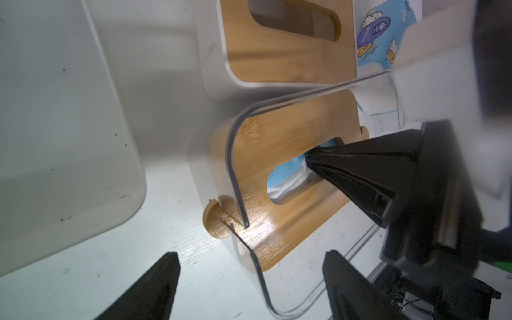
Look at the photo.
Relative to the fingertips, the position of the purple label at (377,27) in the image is higher.
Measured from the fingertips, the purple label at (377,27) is 348 millimeters away.
